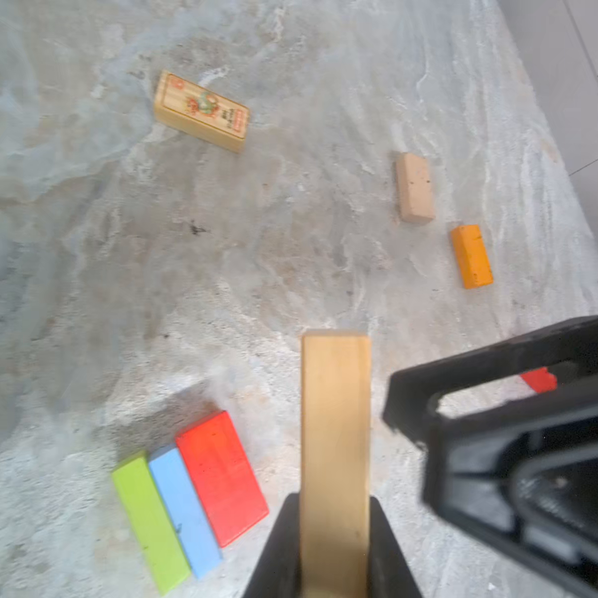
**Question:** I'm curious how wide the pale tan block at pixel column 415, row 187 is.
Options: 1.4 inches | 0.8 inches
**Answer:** 1.4 inches

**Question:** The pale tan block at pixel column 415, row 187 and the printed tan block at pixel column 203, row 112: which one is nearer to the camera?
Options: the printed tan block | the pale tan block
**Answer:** the printed tan block

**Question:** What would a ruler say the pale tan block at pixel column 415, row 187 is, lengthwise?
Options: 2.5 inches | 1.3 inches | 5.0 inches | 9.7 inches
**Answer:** 2.5 inches

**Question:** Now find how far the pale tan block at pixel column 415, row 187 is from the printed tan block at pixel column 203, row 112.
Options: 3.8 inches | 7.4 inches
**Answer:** 7.4 inches

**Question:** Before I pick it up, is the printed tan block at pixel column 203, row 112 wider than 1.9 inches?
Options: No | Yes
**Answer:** No

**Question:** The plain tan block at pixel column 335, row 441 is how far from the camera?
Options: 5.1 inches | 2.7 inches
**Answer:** 2.7 inches

